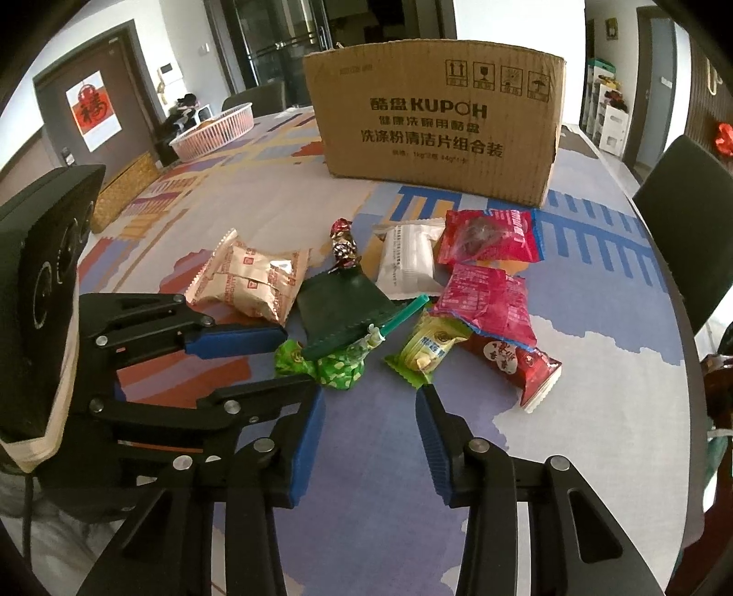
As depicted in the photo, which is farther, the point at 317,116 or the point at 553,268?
the point at 317,116

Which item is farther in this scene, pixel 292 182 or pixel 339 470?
pixel 292 182

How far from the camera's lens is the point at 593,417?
4.47 inches

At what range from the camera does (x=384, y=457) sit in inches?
4.93

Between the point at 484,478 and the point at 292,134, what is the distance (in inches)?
23.28

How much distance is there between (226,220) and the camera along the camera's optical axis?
0.935 feet

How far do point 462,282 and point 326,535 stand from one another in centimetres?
14.6

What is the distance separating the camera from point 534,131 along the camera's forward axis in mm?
159

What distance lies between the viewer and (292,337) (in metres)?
0.173

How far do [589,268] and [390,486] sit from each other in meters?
0.210

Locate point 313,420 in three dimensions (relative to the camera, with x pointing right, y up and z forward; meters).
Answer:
(-0.021, -0.038, 0.095)

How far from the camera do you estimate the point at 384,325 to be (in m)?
0.127

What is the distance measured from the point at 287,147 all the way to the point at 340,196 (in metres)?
0.243

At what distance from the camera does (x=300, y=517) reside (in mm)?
109

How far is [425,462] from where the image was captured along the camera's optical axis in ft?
0.396

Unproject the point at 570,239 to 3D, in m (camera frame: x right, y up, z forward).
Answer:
(0.173, 0.066, 0.193)
